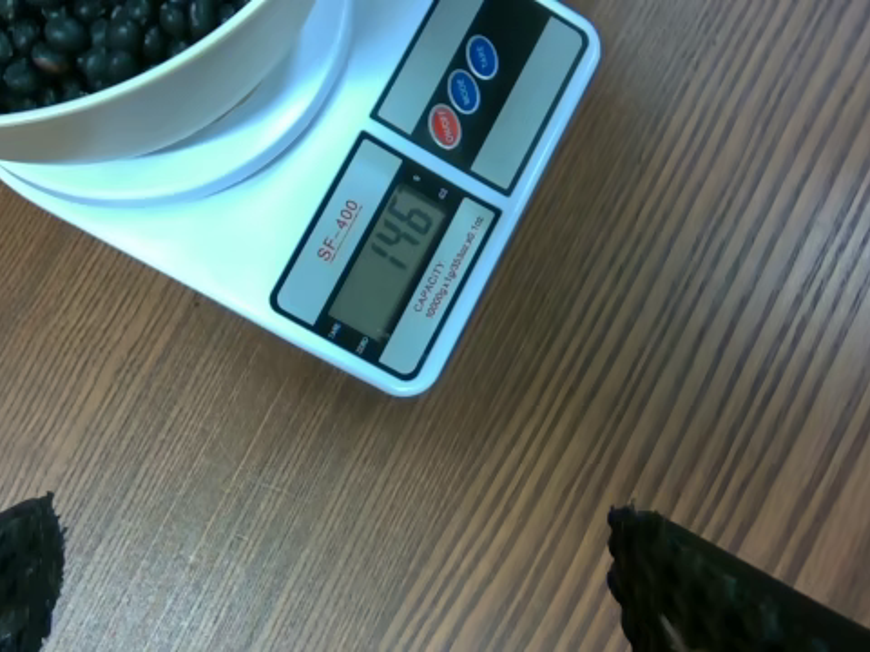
Q1. Can you confirm the display lies to the right of the end effector? Return a boolean.
A1. True

Q2. Would the tool's pointing direction hit within 4 centimetres of the scale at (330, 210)? Return a boolean.
A2. True

Q3. Tell me whether the jaws would still fall short of the display once pushed 18 centimetres along their axis. Return a boolean.
A3. False

Q4. wrist view, how much up or down to line the jaws with the display in centimetres? Leave out the unit. Count down as positive.
A4. -1.5

Q5. Guess how far the scale is from the lens. In centimetres, please. Leave out the unit.
A5. 19.8

